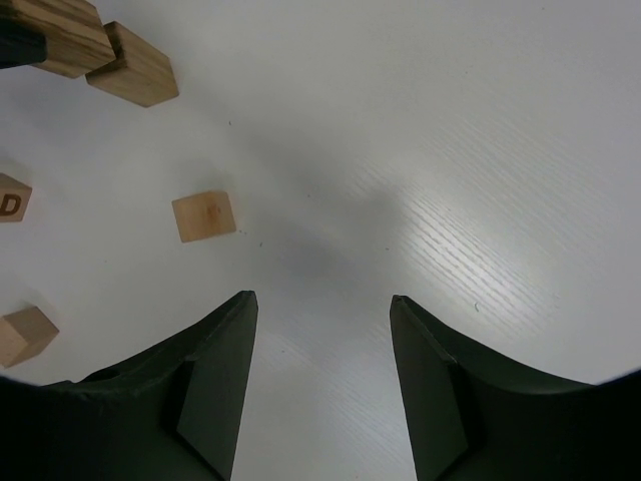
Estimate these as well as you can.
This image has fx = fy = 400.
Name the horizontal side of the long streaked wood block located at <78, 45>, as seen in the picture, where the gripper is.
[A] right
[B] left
[A] right

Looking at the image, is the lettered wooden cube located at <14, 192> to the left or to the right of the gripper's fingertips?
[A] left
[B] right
[A] left

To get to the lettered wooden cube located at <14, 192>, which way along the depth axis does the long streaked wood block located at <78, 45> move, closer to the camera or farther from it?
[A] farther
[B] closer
[A] farther

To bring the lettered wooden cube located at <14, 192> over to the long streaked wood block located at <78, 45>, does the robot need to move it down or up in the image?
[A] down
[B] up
[B] up

